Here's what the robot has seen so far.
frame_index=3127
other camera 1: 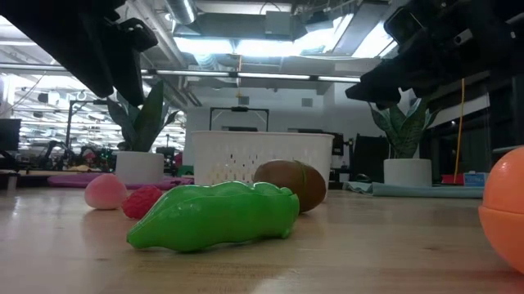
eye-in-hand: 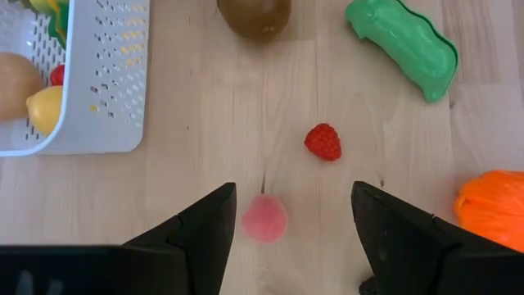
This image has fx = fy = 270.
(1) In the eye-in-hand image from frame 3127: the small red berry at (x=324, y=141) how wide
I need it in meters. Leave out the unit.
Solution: 0.024
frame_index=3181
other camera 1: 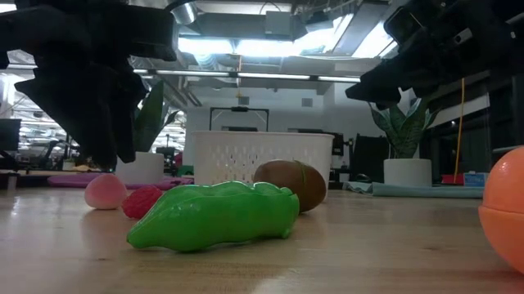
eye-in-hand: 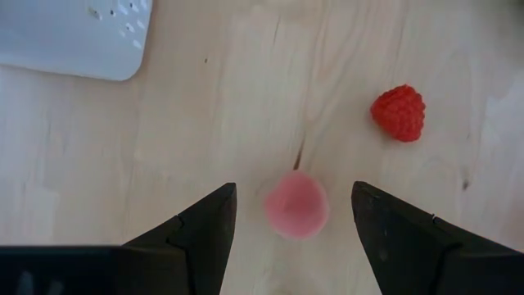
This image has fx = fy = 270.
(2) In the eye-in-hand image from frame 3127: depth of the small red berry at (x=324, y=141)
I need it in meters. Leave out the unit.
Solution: 0.184
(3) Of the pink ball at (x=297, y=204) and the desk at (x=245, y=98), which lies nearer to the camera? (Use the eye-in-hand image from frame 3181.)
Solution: pink ball
